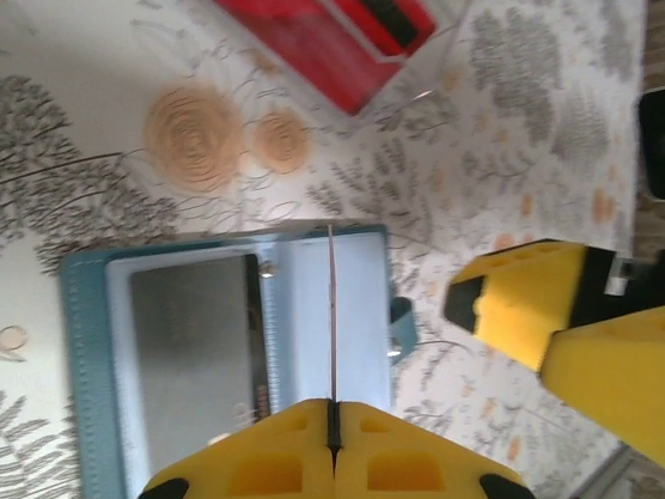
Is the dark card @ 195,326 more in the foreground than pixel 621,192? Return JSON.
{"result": true}

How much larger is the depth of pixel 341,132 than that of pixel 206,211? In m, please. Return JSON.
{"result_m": 0.049}

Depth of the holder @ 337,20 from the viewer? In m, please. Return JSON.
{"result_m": 0.177}

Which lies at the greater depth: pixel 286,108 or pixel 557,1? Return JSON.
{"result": "pixel 557,1"}

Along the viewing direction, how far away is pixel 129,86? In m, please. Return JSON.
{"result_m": 0.159}

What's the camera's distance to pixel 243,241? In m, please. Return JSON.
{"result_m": 0.189}

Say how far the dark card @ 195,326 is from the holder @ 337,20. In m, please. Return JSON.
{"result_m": 0.126}

